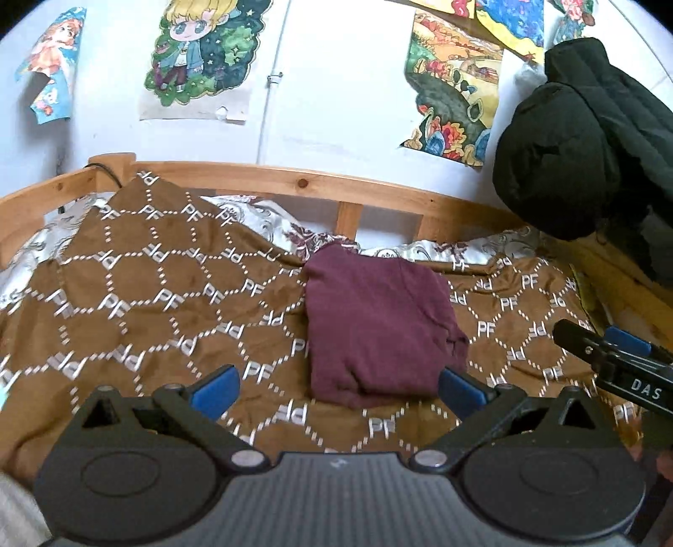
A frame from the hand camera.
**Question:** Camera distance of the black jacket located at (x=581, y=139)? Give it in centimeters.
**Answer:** 35.3

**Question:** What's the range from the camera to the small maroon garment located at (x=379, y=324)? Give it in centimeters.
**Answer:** 35.4

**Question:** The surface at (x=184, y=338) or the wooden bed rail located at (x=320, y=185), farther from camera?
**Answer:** wooden bed rail located at (x=320, y=185)

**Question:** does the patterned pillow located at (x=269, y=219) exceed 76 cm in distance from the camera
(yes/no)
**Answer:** No

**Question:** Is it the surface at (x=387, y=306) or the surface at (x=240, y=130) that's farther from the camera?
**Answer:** surface at (x=240, y=130)

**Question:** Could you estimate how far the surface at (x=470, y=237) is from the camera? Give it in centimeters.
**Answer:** 70.9

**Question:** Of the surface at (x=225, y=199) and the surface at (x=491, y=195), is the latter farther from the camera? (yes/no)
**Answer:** Yes

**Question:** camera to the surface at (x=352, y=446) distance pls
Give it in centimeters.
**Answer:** 29.6

